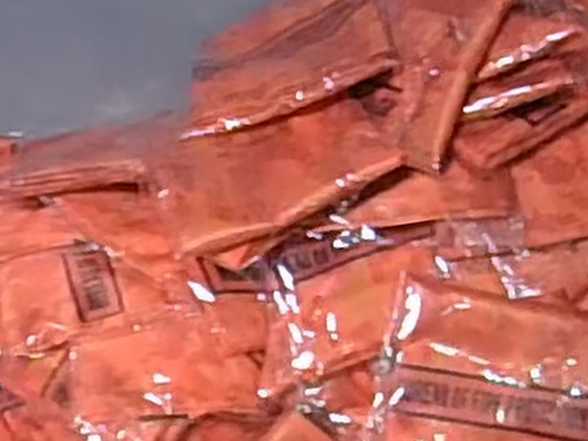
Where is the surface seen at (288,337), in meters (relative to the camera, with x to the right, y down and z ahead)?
(-0.003, 0.067, 0.545)

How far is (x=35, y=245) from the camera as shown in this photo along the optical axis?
1.964ft

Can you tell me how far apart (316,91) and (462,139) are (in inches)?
3.38

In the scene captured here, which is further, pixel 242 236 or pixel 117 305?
pixel 117 305

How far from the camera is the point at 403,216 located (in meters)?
0.54

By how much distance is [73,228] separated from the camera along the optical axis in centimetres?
58.1

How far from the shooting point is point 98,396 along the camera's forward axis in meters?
0.53

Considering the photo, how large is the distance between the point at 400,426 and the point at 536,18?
24.1 cm

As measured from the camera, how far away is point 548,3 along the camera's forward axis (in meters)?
0.57

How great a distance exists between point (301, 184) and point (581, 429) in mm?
207

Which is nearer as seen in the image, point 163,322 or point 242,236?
point 242,236

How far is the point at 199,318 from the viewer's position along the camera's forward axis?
557mm

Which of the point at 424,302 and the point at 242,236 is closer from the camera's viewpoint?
the point at 242,236

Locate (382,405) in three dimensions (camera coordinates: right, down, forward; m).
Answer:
(0.049, 0.104, 0.536)

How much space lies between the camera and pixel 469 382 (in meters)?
0.54

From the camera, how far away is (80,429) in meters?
0.53

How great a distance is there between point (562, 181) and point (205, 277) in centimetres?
21.3

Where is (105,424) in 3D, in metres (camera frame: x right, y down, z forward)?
(-0.106, 0.115, 0.531)

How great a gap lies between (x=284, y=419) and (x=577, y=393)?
0.536ft

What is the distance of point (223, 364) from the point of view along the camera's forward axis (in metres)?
0.55

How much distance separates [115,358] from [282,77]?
18.7 centimetres
